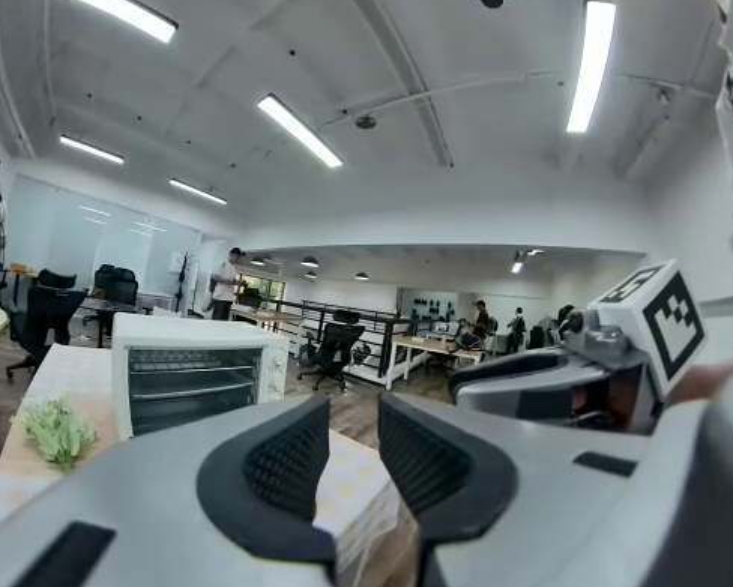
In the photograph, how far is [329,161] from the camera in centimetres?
250.7

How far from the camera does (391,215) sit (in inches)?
139.79

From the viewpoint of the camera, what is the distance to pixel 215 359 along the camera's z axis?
19.70 inches

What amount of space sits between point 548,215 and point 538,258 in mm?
2606

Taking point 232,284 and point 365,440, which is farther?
point 232,284

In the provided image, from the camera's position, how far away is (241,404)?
0.560 meters

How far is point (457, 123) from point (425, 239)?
164.2 centimetres

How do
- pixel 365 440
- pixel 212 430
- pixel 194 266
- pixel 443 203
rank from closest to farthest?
pixel 212 430 < pixel 365 440 < pixel 443 203 < pixel 194 266

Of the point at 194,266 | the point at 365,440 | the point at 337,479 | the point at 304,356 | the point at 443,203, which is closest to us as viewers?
the point at 337,479

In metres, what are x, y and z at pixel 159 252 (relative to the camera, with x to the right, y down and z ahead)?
(-4.442, -0.841, 3.803)

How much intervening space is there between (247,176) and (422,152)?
3.800 meters

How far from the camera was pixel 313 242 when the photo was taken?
4.258 m

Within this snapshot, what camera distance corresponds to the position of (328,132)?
2.930 meters

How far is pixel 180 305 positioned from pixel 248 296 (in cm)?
182.6

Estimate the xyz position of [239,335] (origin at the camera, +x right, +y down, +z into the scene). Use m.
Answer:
(-0.332, 0.113, 0.545)

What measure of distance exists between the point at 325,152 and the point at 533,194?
9.315 ft

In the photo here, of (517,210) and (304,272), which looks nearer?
(517,210)

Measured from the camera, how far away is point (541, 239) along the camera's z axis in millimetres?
2549

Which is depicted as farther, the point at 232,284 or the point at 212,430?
the point at 232,284

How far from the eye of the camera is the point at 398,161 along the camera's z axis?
3.372 meters

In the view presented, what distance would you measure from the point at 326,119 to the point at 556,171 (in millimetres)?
3356

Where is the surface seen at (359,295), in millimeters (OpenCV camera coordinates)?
(-159, 38, 5332)

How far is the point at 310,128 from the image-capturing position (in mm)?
1997
